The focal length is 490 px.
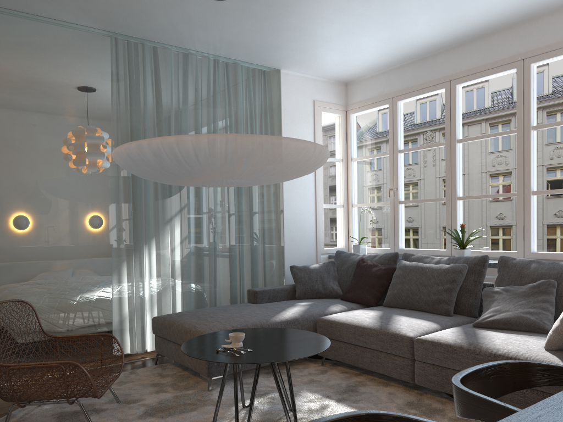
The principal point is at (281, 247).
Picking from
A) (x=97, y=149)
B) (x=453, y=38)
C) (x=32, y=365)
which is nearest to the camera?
(x=32, y=365)

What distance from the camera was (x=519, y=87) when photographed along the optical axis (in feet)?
13.3

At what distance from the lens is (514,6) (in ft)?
12.3

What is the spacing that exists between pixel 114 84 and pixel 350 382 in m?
3.06

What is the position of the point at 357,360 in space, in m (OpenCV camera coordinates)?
(0.55, 0.82, 3.54)

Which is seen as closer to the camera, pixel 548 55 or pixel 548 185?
pixel 548 55

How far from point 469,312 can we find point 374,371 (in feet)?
2.93

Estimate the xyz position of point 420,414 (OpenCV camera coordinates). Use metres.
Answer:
(0.82, 0.98, 2.86)

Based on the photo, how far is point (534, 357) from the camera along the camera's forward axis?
2.57 metres

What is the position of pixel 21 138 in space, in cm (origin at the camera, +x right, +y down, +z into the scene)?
(-196, -82, 366)

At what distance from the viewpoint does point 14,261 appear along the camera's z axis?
3644 millimetres

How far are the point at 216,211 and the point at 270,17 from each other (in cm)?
177

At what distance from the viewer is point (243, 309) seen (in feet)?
13.6

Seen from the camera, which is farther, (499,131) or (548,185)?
(499,131)

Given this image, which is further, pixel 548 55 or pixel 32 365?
pixel 548 55

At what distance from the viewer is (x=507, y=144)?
57766 millimetres

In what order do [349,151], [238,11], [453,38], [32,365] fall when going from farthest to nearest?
[349,151]
[453,38]
[238,11]
[32,365]

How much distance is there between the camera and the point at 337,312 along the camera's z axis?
409 cm

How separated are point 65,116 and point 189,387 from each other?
7.61 feet

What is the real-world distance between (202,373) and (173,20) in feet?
8.99

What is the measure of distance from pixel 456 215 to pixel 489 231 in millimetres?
60031

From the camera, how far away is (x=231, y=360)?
241cm

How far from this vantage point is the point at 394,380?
11.5 feet
